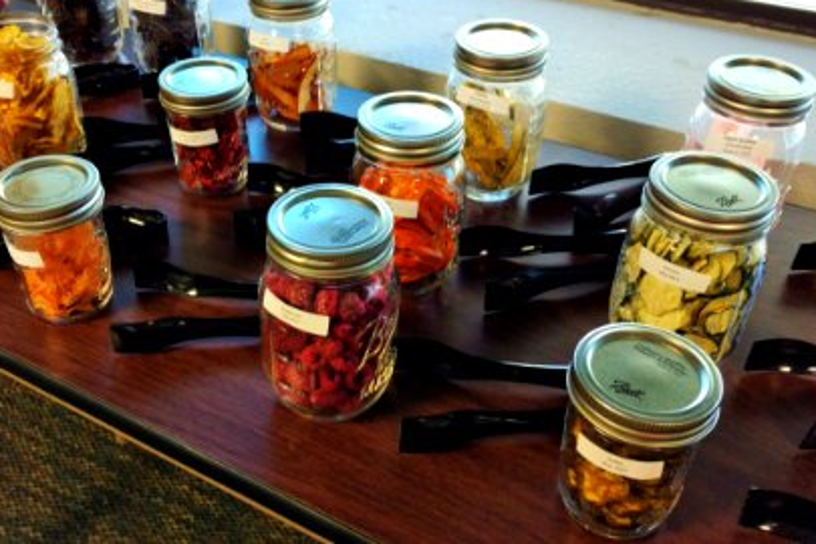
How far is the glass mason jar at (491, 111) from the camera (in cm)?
93.6
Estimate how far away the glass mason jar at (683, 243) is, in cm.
72.2
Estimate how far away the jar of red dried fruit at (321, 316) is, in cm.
70.1
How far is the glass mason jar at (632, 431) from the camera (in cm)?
61.3
